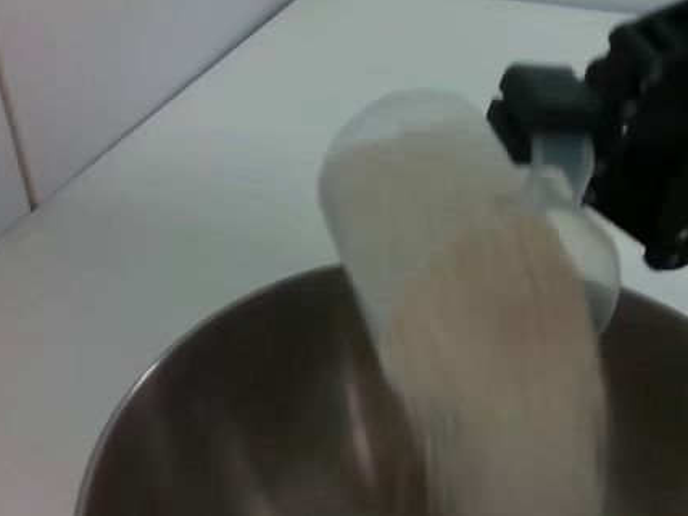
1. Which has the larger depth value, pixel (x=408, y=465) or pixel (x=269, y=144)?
pixel (x=269, y=144)
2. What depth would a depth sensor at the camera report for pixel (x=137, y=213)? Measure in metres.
0.568
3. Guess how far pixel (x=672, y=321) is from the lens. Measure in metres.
0.354
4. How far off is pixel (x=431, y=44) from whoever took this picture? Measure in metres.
0.742
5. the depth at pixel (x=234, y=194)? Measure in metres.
0.581
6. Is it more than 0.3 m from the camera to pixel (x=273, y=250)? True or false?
true
